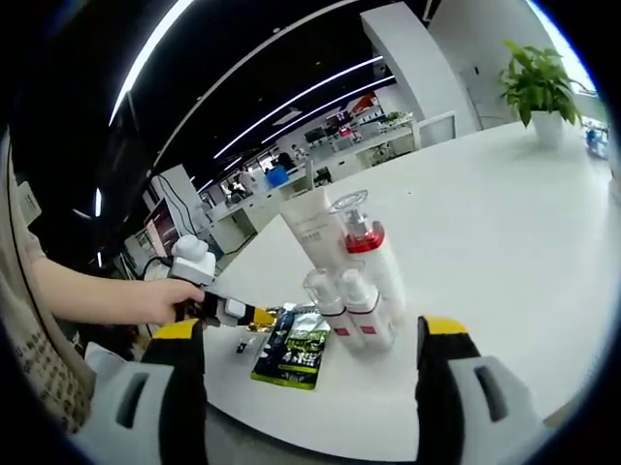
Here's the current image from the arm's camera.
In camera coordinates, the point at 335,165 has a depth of 240.2 centimeters.
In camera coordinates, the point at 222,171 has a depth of 515.0 centimeters.
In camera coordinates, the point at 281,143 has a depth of 548.0 centimeters.
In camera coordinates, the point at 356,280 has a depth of 16.6 centimeters.
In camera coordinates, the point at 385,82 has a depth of 422.8 centimeters.
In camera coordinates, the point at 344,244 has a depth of 20.5 centimeters.
